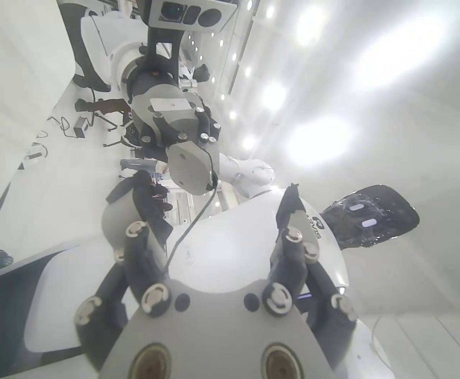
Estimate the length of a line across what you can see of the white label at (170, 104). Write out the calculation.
Actual size ≈ 3.8 cm
Endpoints: (151, 104), (189, 104)
Size in pixels = 189 - 151 = 38 px
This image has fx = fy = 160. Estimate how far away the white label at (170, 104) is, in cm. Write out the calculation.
Depth = focal length × actual size / size in pixels = 160 × 3.8 / 38 = 16.0 cm
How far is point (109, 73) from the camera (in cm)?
19.6
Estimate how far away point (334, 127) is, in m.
3.472
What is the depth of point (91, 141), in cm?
232.8
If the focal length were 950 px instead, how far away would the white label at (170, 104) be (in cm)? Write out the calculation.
Depth = focal length × actual size / size in pixels = 950 × 3.8 / 38 = 95.0 cm
